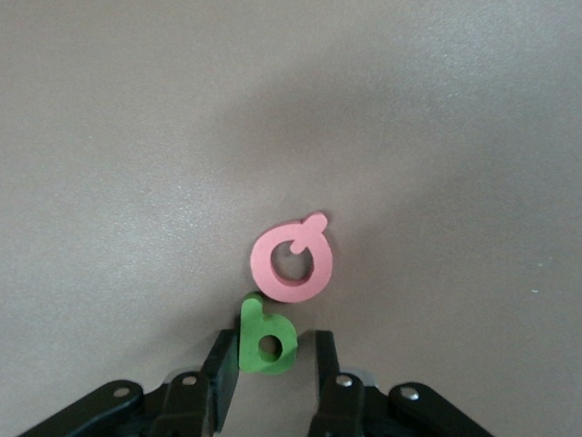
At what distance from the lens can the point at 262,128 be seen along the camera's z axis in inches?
5.91

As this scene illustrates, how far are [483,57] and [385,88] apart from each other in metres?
0.041

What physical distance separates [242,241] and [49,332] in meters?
0.094

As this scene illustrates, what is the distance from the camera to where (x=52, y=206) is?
0.155 metres

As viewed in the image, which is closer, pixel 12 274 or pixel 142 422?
pixel 142 422

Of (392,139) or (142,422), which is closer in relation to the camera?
(142,422)

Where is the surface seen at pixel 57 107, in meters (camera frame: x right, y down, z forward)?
(-0.093, -0.044, 0.150)

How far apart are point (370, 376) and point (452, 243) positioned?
6.5 cm

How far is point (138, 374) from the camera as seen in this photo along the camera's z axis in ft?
0.535

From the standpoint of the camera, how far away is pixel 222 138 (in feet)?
0.494

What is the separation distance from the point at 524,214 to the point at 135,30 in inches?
6.84

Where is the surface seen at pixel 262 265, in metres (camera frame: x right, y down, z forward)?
(-0.011, 0.019, 0.149)

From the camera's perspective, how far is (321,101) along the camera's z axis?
0.148m

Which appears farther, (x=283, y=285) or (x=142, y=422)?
(x=283, y=285)

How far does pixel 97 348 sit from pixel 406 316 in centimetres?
13.5

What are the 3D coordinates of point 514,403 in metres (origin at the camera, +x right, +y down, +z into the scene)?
(0.101, 0.084, 0.163)

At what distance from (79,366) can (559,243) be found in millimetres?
214

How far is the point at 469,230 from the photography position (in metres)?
0.154

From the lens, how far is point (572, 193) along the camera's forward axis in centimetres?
15.2

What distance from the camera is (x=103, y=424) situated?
0.098 m

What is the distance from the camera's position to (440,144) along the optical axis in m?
0.150
